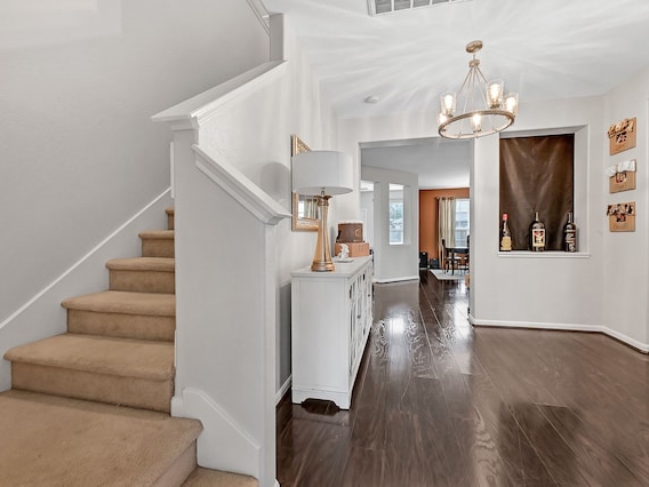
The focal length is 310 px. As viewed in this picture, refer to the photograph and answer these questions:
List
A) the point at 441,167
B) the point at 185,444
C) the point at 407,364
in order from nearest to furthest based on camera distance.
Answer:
the point at 185,444, the point at 407,364, the point at 441,167

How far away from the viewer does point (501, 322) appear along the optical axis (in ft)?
12.6

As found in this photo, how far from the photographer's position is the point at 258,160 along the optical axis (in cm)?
194

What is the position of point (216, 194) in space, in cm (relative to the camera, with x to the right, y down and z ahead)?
(-43, -19, 125)

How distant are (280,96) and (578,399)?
291 cm

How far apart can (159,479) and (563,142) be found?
16.6 feet

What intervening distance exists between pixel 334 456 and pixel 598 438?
143 cm

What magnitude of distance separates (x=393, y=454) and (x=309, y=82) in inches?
115

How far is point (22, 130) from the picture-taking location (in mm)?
1586

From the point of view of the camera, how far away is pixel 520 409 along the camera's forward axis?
197cm

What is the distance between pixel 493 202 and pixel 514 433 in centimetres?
286

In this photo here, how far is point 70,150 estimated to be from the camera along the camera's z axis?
186cm

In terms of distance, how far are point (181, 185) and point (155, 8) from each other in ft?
6.70

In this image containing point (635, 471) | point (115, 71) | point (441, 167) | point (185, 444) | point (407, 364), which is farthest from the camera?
point (441, 167)

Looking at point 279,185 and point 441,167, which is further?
point 441,167

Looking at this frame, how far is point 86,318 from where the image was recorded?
5.74 feet

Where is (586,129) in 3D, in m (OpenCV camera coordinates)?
(3.08, -1.33, 3.66)

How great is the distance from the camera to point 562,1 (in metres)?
2.17

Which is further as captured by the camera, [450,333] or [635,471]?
[450,333]

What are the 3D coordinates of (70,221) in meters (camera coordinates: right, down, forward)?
(-1.51, -0.13, 1.88)

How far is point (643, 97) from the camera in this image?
3.03 meters

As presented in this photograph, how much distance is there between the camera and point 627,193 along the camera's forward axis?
3204mm
